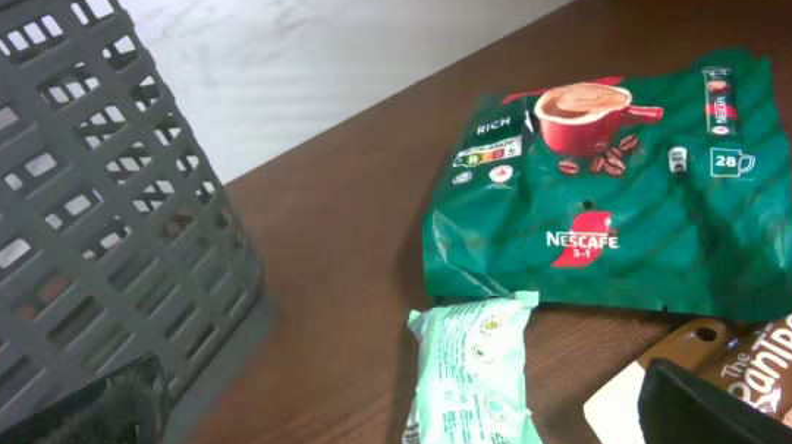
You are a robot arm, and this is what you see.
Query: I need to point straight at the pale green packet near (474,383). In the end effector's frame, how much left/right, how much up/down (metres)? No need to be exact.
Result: Move the gripper 0.03 m to the right and 0.10 m down.
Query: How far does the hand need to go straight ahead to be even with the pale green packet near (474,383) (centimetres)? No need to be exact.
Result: I'd say 10 cm.
